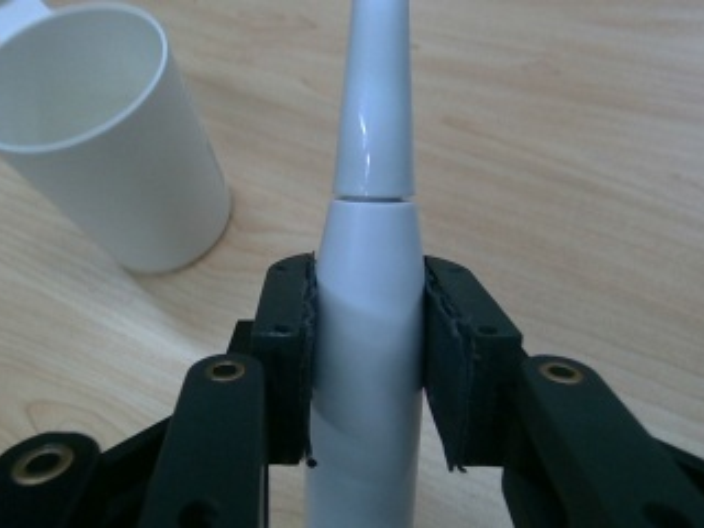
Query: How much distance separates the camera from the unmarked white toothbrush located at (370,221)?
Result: In this image, the depth of the unmarked white toothbrush located at (370,221) is roughly 3.4 in.
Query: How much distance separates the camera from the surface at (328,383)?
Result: In this image, the depth of the surface at (328,383) is roughly 3.6 in.
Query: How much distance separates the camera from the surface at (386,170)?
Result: In this image, the depth of the surface at (386,170) is roughly 3.4 in.
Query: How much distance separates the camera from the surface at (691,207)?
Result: In this image, the depth of the surface at (691,207) is roughly 9.1 in.
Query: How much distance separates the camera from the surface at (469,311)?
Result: In this image, the depth of the surface at (469,311) is roughly 3.2 in.
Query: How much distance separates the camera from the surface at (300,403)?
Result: In this image, the depth of the surface at (300,403) is roughly 3.0 in.
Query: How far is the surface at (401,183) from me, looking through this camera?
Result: The distance from the camera to the surface at (401,183) is 3.5 in.
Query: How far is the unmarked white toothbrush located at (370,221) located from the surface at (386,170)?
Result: The unmarked white toothbrush located at (370,221) and the surface at (386,170) are 0.4 in apart.
